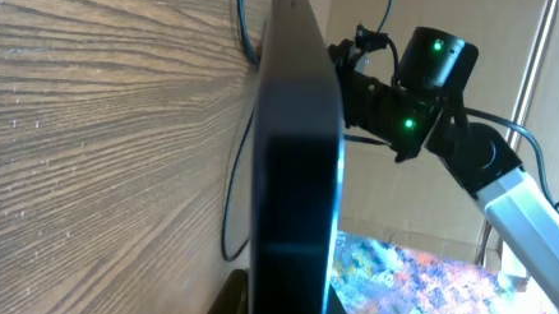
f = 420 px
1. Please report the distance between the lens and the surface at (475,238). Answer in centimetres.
Approximately 96.9cm
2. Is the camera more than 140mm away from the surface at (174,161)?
Yes
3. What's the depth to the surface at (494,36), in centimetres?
Approximately 86.7cm
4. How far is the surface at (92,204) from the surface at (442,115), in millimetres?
Approximately 348mm
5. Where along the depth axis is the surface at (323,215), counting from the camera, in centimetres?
Approximately 5.4cm
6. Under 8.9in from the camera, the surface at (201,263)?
No
